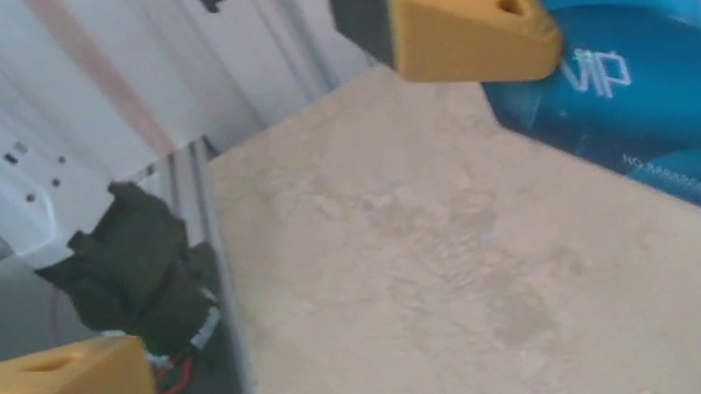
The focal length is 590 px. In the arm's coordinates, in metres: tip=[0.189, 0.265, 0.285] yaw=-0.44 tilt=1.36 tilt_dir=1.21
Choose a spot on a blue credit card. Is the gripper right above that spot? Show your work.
Blue credit card: pixel (624, 90)
Going straight down, the gripper lands: below the picture
Error right in the picture ≈ 0.043 m
Error up in the picture ≈ 0.051 m
Picture right, in the arm's axes = (cos(yaw), sin(yaw)) = (cos(-0.44), sin(-0.44)) = (0.905, -0.426)
Picture up, in the arm's axes = (-sin(yaw), cos(yaw)) = (0.426, 0.905)
Move = error right × picture right + error up × picture up = 0.043 × (0.905, -0.426) + 0.051 × (0.426, 0.905) = (0.061, 0.028) m
Goal = tip + move = (0.189, 0.265) + (0.061, 0.028) = (0.250, 0.293) m
Length of the move = √(0.061² + 0.028²) = 0.067 m
Lined up (within 0.02 m)? 0.067 ≥ 0.02, so no
